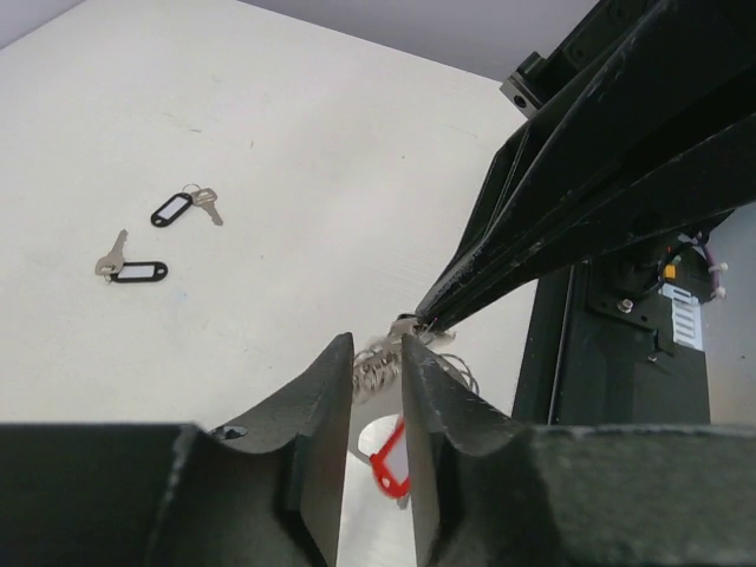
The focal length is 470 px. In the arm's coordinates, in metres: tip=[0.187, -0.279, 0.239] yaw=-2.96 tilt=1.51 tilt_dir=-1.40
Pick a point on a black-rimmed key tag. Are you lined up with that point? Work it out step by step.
Black-rimmed key tag: pixel (174, 207)
Going straight down, the gripper lands at: (342, 496)
Offset right in the image ~ -0.181 m
Offset up in the image ~ 0.261 m
Image right, in the arm's axes = (cos(yaw), sin(yaw)) = (cos(-2.96), sin(-2.96)) = (-0.984, -0.181)
Image up, in the arm's axes = (-sin(yaw), cos(yaw)) = (0.181, -0.984)
Move = offset right * image right + offset up * image up = -0.181 * (-0.984, -0.181) + 0.261 * (0.181, -0.984) = (0.225, -0.224) m
New position = tip + move = (0.187, -0.279) + (0.225, -0.224) = (0.412, -0.503) m
Distance to move = sqrt(0.225**2 + (-0.224)**2) = 0.317 m
Lined up (within 0.02 m)? 0.317 >= 0.02, so no
